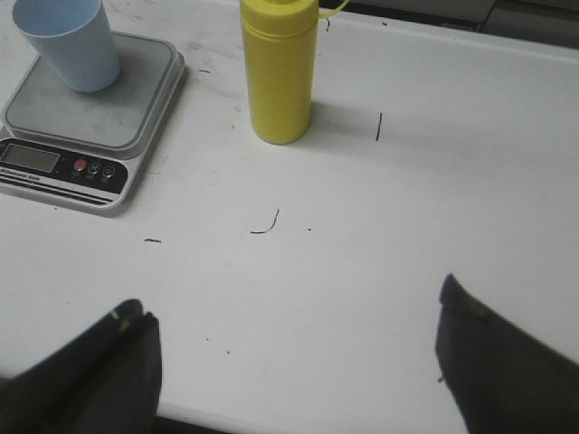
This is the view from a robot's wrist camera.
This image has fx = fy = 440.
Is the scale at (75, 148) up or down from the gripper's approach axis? Down
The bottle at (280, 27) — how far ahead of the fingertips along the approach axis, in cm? Roughly 25.7 centimetres
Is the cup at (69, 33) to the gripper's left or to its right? Left
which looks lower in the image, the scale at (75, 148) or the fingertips The fingertips
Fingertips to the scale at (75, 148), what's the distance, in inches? Roughly 15.4 inches
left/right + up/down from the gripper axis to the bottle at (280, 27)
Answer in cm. 0.9 centimetres to the left; 7.9 centimetres up
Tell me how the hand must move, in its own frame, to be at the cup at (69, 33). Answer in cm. 18.3 centimetres to the left; 7.4 centimetres up; 29.4 centimetres forward
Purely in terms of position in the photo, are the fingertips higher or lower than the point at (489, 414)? Higher
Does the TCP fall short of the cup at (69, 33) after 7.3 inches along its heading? Yes
